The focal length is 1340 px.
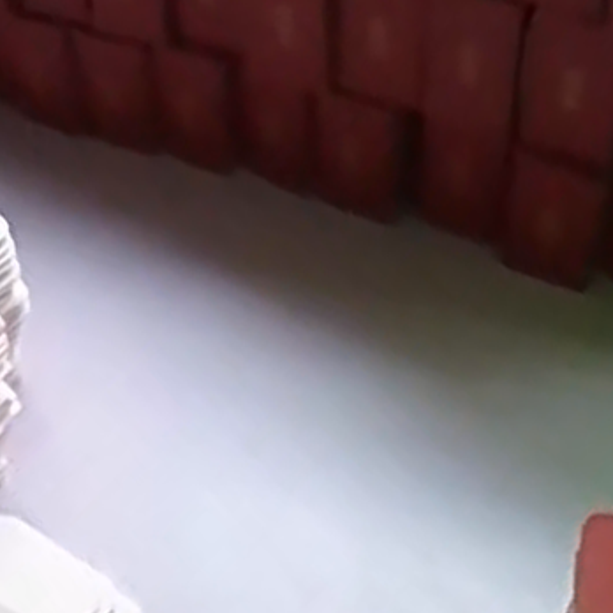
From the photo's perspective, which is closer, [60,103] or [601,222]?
[601,222]

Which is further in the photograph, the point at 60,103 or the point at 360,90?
the point at 60,103

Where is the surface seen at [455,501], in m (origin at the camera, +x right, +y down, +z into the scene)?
(0.046, 0.061, 0.429)

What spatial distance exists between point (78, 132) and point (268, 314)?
0.366 feet

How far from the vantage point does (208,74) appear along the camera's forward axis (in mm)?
476

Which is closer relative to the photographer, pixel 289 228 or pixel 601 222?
pixel 601 222

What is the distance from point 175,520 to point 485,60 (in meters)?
0.17

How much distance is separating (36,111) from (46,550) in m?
0.20

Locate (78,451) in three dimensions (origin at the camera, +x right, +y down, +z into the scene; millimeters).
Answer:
(-71, 46, 418)

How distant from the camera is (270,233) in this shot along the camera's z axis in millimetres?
484

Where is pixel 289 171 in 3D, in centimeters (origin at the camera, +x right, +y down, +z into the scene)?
(-0.6, -4.9, 48.8)

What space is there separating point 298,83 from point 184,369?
0.343 feet

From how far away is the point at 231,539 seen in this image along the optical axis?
16.46 inches

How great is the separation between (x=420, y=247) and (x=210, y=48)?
0.334 ft

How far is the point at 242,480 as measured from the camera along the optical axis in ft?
1.42

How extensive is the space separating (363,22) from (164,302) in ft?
0.39

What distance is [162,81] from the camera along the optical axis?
483mm

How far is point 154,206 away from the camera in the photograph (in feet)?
1.61

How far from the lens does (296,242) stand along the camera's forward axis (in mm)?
482

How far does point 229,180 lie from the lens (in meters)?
0.50

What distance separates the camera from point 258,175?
49.8 centimetres
